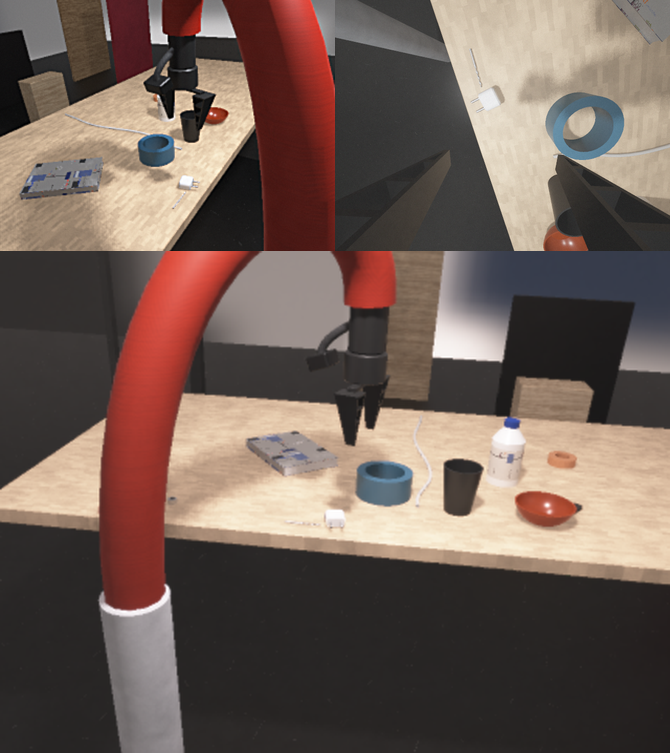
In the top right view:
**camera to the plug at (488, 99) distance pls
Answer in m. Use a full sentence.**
The depth of the plug at (488, 99) is 0.237 m.

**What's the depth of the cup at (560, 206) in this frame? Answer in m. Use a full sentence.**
The cup at (560, 206) lies at roughly 0.235 m from the camera.

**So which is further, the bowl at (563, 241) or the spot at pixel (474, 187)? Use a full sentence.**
Between the bowl at (563, 241) and the spot at pixel (474, 187), the greater distance from the camera belongs to the spot at pixel (474, 187).

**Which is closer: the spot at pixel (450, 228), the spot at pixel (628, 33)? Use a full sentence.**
When the spot at pixel (450, 228) and the spot at pixel (628, 33) are compared by distance to the camera, the closer is the spot at pixel (628, 33).

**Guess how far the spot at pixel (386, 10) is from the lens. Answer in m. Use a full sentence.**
The camera sees the spot at pixel (386, 10) at a depth of 0.788 m.

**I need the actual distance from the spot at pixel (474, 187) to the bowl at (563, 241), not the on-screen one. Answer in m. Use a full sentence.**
Between the spot at pixel (474, 187) and the bowl at (563, 241), the distance is 0.925 m.

